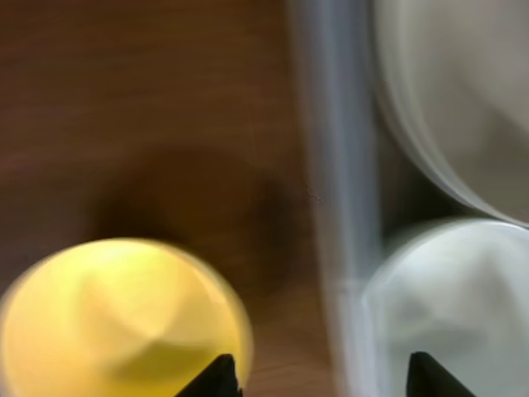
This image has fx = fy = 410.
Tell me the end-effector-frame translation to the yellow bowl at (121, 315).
Left by 0.124 metres, down by 0.082 metres and forward by 0.127 metres
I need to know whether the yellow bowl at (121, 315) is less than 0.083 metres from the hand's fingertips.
No
